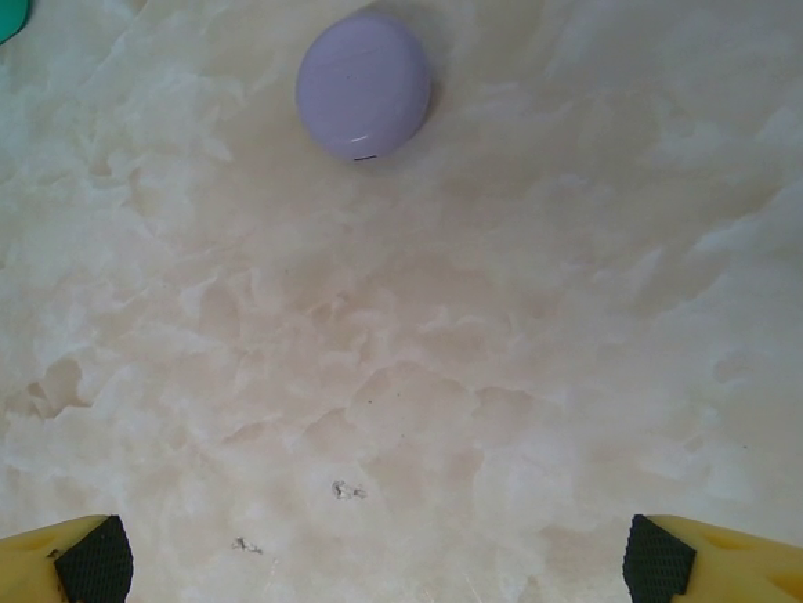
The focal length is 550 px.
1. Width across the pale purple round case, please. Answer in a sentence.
I'd estimate 4.7 cm.
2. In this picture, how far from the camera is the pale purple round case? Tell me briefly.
18.2 cm or so.
